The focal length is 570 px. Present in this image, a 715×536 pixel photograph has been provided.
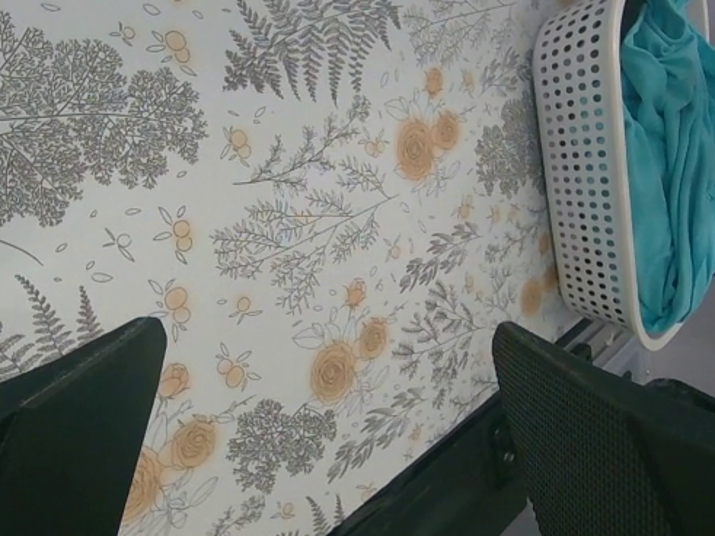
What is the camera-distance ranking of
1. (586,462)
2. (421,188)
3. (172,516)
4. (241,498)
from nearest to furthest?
(586,462) < (172,516) < (241,498) < (421,188)

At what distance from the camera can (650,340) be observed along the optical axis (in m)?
0.552

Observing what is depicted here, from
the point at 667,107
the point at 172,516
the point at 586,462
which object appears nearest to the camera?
the point at 586,462

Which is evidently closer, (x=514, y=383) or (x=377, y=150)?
(x=514, y=383)

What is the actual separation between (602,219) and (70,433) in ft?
1.632

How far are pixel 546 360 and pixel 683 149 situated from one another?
47.6 cm

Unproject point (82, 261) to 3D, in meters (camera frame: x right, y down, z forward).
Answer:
(-0.130, -0.003, 0.262)

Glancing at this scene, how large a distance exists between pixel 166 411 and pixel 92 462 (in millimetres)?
205

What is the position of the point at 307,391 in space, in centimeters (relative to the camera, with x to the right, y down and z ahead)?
(-3.2, 7.9, 36.9)

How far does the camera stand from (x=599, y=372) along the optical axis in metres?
0.106

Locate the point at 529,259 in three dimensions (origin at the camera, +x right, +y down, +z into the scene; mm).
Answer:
(164, -8, 555)

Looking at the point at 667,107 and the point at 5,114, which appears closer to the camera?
the point at 5,114

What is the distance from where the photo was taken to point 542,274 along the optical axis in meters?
0.574

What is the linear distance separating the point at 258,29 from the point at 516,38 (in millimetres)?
281

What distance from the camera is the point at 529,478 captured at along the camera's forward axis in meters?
0.123

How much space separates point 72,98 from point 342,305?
0.206 m

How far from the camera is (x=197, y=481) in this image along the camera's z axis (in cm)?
31.6

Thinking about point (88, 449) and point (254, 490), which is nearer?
point (88, 449)

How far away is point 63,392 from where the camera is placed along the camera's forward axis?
3.64 inches

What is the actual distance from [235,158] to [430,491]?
12.39 inches

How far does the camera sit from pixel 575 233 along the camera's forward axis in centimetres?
54.3

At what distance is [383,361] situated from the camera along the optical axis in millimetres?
418

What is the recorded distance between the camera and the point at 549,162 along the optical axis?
0.538 meters
